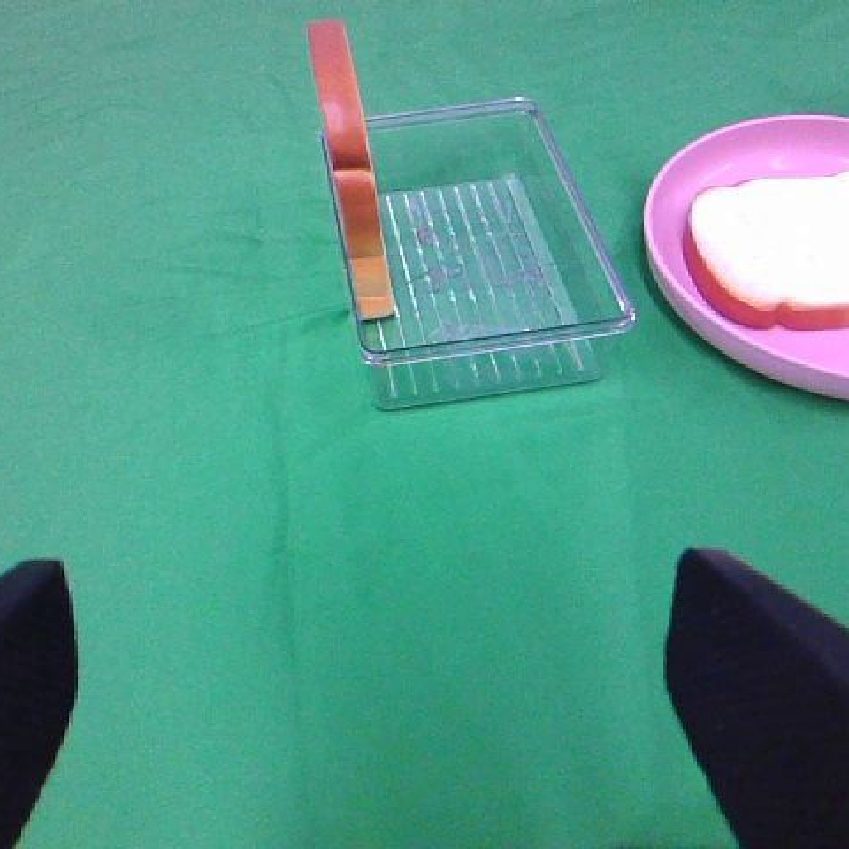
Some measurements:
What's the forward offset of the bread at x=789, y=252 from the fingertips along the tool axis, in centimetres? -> 35.6
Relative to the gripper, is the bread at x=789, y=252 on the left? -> No
